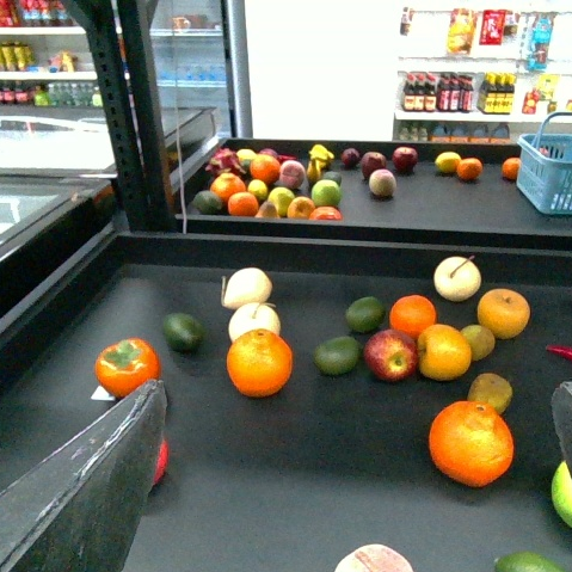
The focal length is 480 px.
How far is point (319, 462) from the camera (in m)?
0.615
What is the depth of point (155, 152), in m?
1.010
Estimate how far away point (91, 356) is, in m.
0.809
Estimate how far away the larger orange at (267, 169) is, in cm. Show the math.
True span ≈ 10.5 cm
Endpoints: (251, 162), (278, 174)
Apparent span = sqrt((278 - 251)^2 + (174 - 162)^2) = 30 px
Distance = focal length * true span / apparent span = 480 * 10.5 / 30 = 168.0 cm
